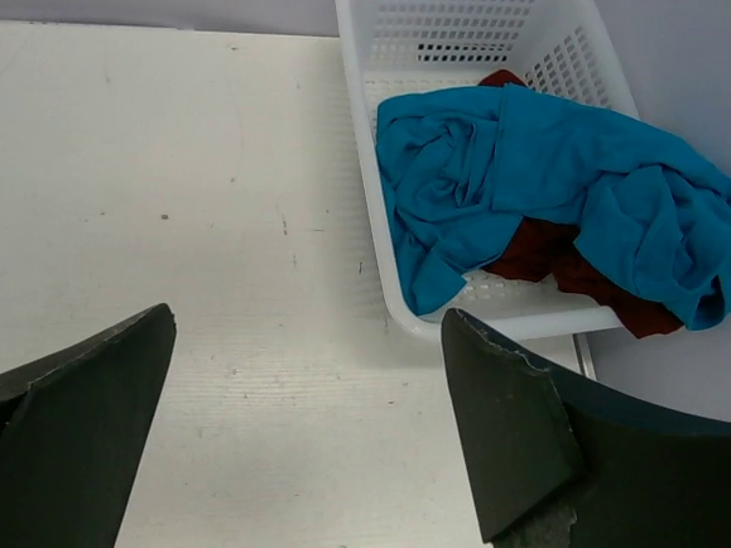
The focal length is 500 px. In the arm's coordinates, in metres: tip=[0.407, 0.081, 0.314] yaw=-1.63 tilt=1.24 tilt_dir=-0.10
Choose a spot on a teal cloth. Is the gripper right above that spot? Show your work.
Teal cloth: at (474, 159)
Where the gripper would land: (277, 402)
Offset right in the image ~ 0.170 m
Offset up in the image ~ 0.214 m
Image right, in the arm's axes = (cos(yaw), sin(yaw)) = (cos(-1.63), sin(-1.63)) = (-0.059, -0.998)
Image up, in the arm's axes = (-sin(yaw), cos(yaw)) = (0.998, -0.059)
Move = offset right * image right + offset up * image up = 0.170 * (-0.059, -0.998) + 0.214 * (0.998, -0.059) = (0.204, -0.182) m
Goal = tip + move = (0.407, 0.081) + (0.204, -0.182) = (0.611, -0.101) m
Distance to move = sqrt(0.204**2 + (-0.182)**2) = 0.273 m
Lined up (within 0.02 m)? 0.273 >= 0.02, so no
